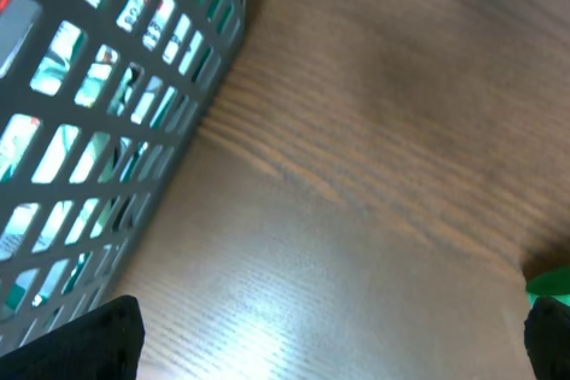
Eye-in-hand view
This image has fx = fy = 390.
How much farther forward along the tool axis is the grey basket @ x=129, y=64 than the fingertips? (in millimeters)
Around 127 millimeters
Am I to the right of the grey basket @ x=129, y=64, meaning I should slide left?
Yes
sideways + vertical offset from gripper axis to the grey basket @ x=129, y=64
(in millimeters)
Left by 102 millimeters / up by 39 millimeters
